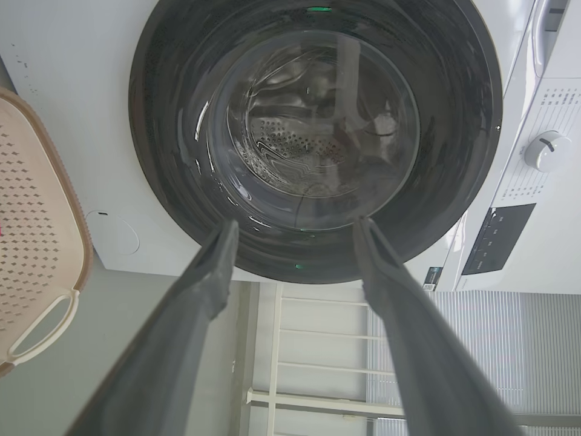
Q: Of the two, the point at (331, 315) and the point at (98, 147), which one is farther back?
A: the point at (331, 315)
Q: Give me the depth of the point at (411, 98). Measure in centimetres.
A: 37.8 cm
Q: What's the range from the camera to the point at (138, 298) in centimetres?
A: 84.3 cm
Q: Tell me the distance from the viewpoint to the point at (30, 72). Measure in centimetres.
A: 43.3 cm
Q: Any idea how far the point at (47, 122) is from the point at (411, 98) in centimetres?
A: 56.2 cm
